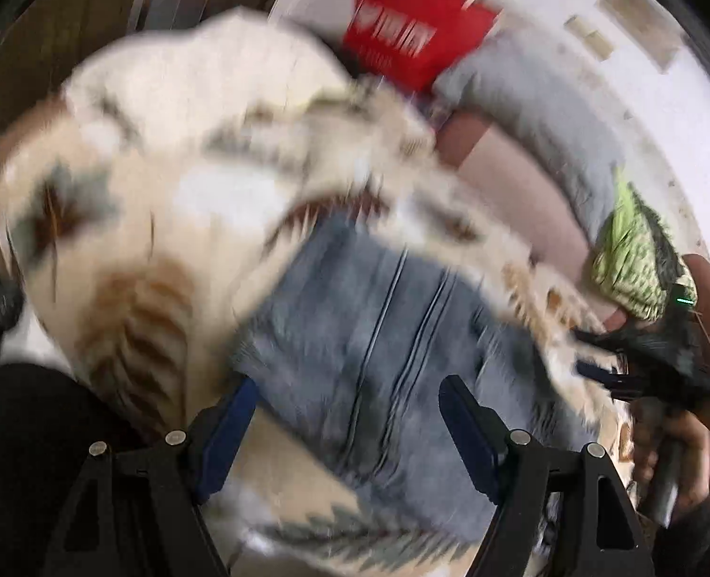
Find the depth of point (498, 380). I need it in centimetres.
Approximately 21.3cm

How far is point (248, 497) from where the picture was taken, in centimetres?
Approximately 11.7cm

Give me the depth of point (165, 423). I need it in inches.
Approximately 4.5in

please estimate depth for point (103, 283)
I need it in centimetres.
Approximately 12.8cm

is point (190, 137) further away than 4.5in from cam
Yes

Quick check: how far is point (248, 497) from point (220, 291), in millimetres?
Approximately 120mm

